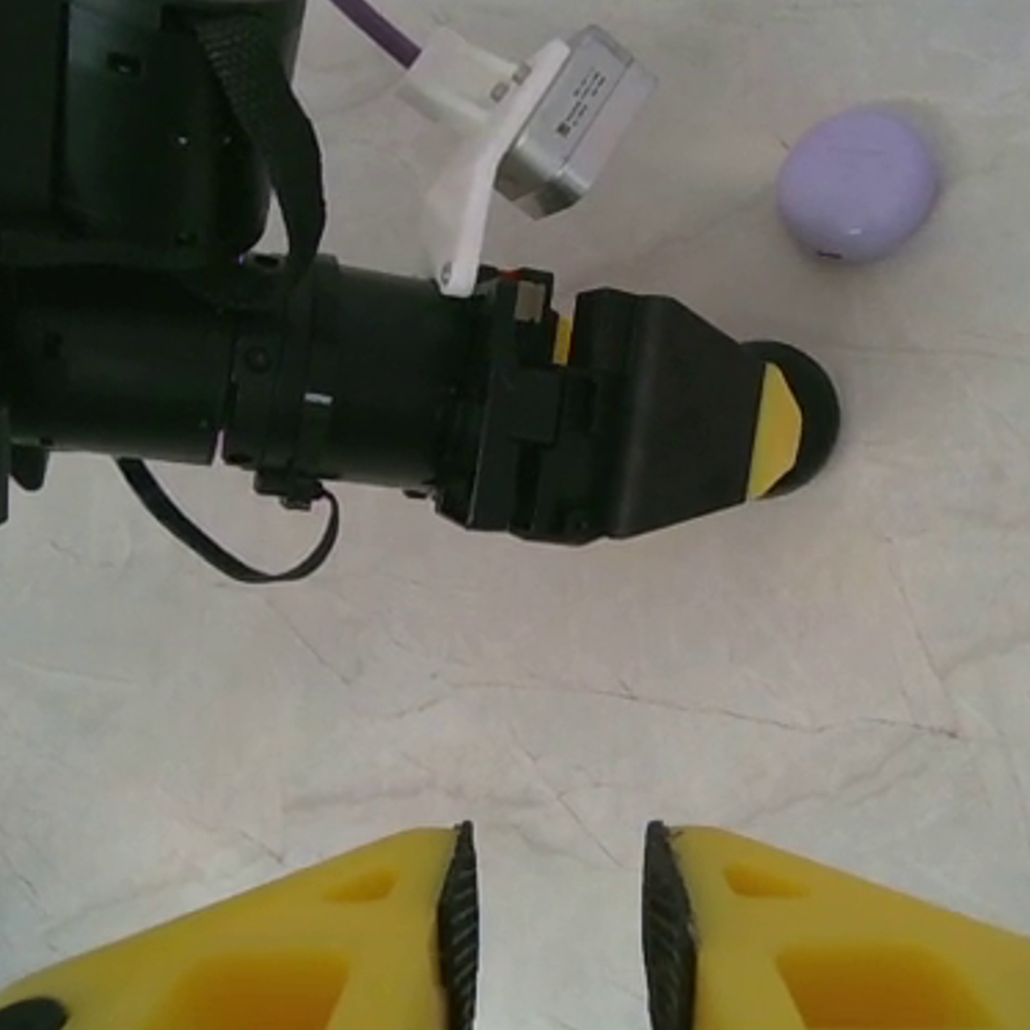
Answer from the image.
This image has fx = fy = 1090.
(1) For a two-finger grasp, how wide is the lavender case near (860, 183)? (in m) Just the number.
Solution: 0.050
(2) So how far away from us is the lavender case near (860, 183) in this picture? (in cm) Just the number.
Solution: 33.7
